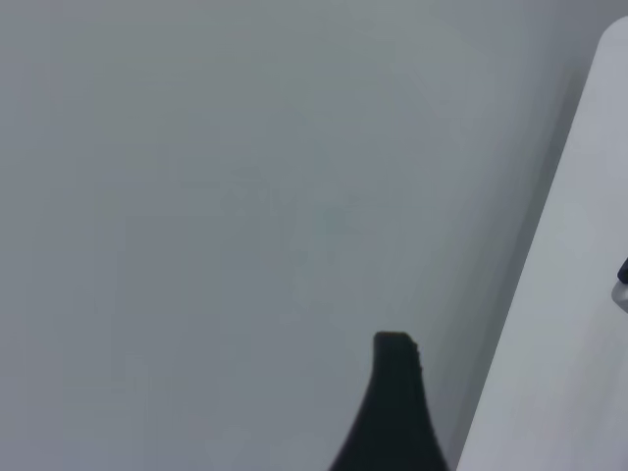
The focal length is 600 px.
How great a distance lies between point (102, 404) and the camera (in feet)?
1.824

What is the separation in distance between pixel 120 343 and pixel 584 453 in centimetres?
44.6

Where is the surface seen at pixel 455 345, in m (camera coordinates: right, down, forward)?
(0.167, 0.128, 0.746)

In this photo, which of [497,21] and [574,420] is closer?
[574,420]

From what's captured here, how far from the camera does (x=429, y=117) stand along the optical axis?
2.362 feet

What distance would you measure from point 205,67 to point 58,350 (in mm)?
299

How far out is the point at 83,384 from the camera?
1.802ft

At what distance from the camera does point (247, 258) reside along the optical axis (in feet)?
2.041

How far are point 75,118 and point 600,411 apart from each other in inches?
21.83

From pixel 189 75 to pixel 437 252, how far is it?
355mm

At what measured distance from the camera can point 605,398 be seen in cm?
57.5

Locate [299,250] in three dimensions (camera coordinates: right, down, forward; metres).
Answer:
(-0.023, 0.009, 0.650)

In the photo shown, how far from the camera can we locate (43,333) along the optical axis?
538mm

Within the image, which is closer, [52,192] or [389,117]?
[52,192]

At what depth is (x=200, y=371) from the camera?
1.974 ft

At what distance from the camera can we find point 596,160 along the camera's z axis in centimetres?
69.3

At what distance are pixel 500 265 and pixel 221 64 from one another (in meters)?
0.419

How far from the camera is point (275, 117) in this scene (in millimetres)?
629

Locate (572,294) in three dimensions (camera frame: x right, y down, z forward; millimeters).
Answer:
(269, 56, 649)

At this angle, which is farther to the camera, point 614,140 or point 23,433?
point 614,140

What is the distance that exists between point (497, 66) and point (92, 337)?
0.570m
